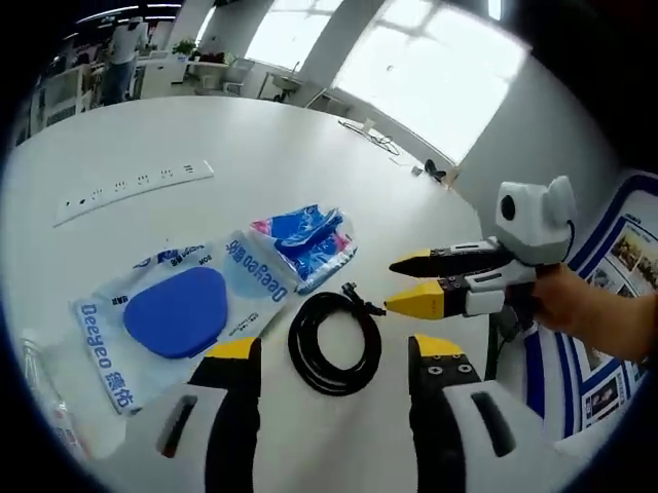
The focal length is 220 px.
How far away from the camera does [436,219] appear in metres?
0.669

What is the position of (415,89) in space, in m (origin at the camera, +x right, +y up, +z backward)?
(0.843, 1.617, -1.728)

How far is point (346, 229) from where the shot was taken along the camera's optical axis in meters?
0.329

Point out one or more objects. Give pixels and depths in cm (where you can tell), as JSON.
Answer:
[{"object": "white worktop", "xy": [206, 134], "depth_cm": 38.5}, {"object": "coiled black cable", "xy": [335, 342]}]

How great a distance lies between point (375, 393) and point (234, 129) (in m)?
0.608

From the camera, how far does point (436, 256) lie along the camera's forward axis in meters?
0.193

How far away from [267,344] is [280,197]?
0.239m

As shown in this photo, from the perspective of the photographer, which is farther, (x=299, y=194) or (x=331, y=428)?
(x=299, y=194)

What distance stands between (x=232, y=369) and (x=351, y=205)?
15.40 inches

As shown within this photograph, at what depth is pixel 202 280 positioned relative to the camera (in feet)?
0.578

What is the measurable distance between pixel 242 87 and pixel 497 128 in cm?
294.5

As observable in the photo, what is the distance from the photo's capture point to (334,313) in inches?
9.38

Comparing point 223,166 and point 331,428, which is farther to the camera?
point 223,166

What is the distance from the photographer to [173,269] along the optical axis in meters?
0.170

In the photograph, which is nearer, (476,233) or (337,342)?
(337,342)

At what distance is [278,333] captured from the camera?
19.2cm

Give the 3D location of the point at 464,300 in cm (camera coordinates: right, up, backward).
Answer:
(9.8, -4.3, -14.0)

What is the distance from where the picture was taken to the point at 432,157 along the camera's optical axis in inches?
74.17
